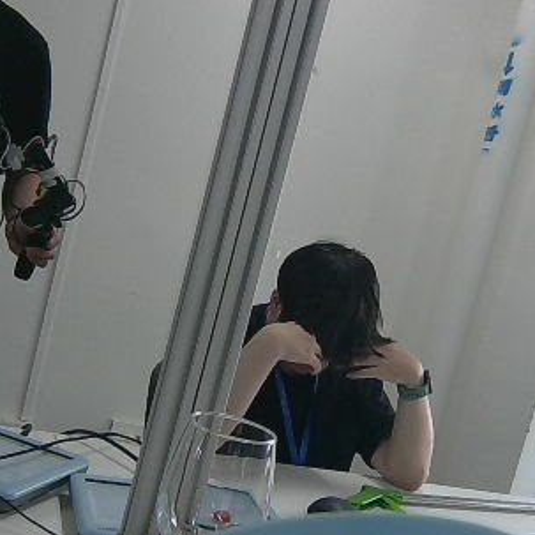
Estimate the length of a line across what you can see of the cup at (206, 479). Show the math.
Actual size ≈ 7.4 cm
Opposite edges: (163, 476), (272, 486)
Size in pixels = sqrt((272 - 163)^2 + (486 - 476)^2) = 109 px
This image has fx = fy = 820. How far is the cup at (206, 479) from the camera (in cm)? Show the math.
Distance = focal length * actual size / size in pixels = 820 * 7.4 / 109 = 55.7 cm
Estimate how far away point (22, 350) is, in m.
2.561
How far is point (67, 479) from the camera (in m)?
1.150
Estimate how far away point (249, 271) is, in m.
0.734
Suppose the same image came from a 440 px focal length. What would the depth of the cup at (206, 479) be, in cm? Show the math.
Distance = focal length * actual size / size in pixels = 440 * 7.4 / 109 = 29.9 cm
